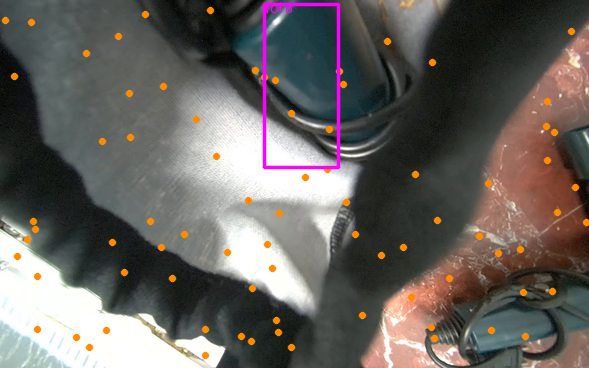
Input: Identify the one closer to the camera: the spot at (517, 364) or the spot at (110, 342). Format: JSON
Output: {"value": "spot at (517, 364)"}
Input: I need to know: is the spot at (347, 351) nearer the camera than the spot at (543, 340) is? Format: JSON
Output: {"value": true}
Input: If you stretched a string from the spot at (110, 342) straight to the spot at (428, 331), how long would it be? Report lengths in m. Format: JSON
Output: {"value_m": 0.321}
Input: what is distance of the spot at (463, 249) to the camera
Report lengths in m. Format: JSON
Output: {"value_m": 0.220}
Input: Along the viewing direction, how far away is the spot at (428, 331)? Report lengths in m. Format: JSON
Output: {"value_m": 0.203}
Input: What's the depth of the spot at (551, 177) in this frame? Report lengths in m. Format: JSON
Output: {"value_m": 0.214}
